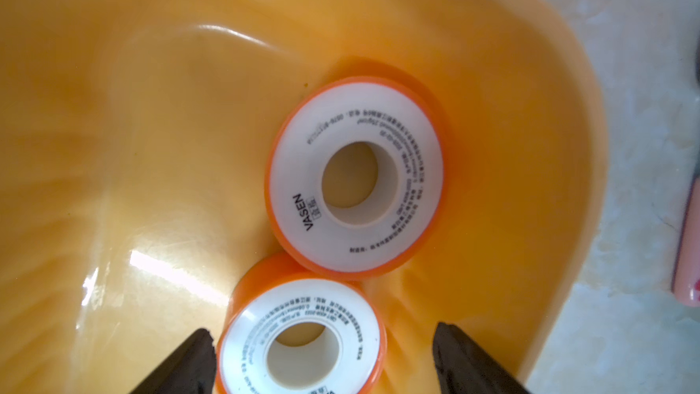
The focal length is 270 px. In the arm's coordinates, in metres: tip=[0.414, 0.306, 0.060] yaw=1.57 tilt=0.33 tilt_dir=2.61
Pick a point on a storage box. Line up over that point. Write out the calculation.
Storage box: pixel (78, 126)
Going straight down, the gripper lands at: (320, 314)
Gap right in the picture ≈ -0.088 m
Gap up in the picture ≈ 0.071 m
Picture right, in the arm's axes = (cos(yaw), sin(yaw)) = (cos(1.57), sin(1.57)) = (0.001, 1.000)
Picture up, in the arm's axes = (-sin(yaw), cos(yaw)) = (-1.000, 0.001)
Move = gap right · picture right + gap up · picture up = -0.088 · (0.001, 1.000) + 0.071 · (-1.000, 0.001) = (-0.071, -0.088) m
Target = tip + move = (0.414, 0.306) + (-0.071, -0.088) = (0.343, 0.218) m
Distance to move = √((-0.071)² + (-0.088)²) = 0.113 m
Lined up before the move (within 0.02 m)? 0.113 ≥ 0.02, so no
